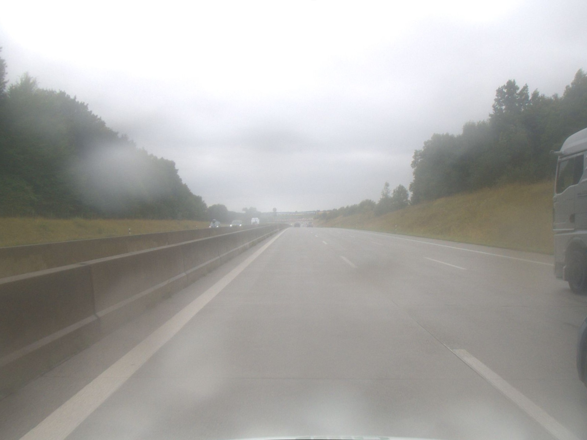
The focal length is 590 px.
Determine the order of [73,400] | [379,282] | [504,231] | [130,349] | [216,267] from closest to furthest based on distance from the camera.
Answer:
[73,400]
[130,349]
[379,282]
[216,267]
[504,231]

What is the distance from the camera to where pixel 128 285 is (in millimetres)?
9064

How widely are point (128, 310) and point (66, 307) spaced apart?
79.7 inches

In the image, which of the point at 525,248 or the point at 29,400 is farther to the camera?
the point at 525,248

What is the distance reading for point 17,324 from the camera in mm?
5404

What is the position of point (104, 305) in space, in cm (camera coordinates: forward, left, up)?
(798, 252, -108)

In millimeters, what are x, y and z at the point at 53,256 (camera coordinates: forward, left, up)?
(13591, 5441, -797)

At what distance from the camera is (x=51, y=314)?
6513 millimetres

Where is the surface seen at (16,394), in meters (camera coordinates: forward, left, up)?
(5.16, 2.37, -1.42)

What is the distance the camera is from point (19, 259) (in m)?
12.0

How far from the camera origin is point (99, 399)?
5.18 metres

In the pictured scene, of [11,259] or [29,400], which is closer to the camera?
[29,400]

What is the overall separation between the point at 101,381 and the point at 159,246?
60.2ft

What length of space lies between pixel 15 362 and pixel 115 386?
89 centimetres

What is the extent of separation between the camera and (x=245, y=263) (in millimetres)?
20371

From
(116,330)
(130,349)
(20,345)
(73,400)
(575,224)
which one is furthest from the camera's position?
(575,224)

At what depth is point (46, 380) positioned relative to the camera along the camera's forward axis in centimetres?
570

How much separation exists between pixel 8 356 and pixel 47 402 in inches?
24.4

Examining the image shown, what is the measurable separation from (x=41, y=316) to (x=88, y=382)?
0.88 m

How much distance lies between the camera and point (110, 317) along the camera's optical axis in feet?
25.8

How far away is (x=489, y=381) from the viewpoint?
5728 mm

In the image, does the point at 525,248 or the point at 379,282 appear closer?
the point at 379,282

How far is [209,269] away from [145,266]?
6.96 metres
